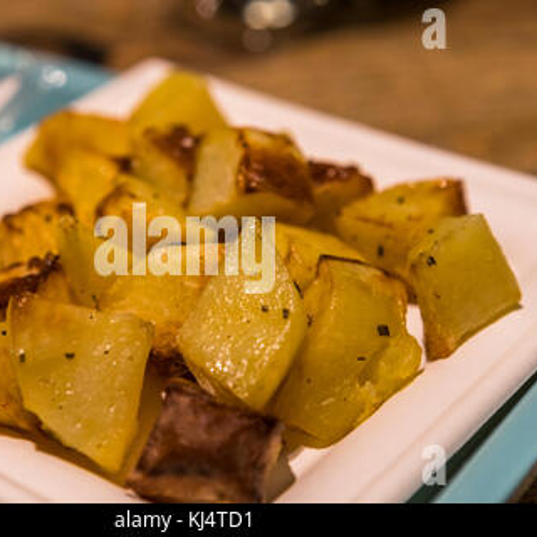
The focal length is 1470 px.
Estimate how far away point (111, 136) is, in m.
0.426
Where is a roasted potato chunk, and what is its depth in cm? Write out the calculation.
Location: (348, 351)
Endpoints: (318, 445), (376, 269)
Size in pixels = √((376 - 318)² + (445 - 269)²) = 185 px
Actual size ≈ 4.2 cm
Depth = focal length × actual size / size in pixels = 1470 × 4.2 / 185 = 33.4 cm
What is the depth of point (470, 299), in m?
0.352
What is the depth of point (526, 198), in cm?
40.4
